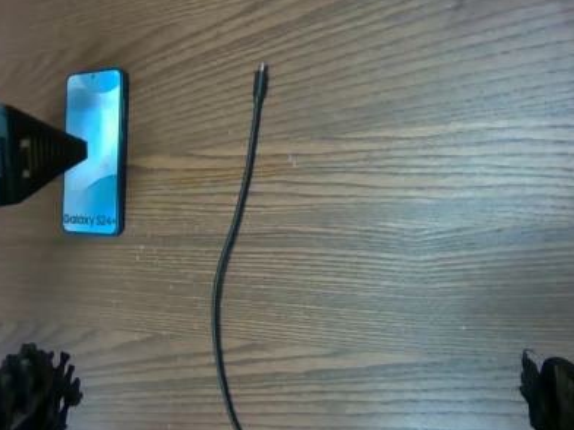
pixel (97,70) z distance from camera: 46.3 cm
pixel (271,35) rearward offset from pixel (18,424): 30.7 cm
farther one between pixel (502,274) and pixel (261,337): pixel (261,337)
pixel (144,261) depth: 44.5 cm
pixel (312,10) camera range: 37.0 cm
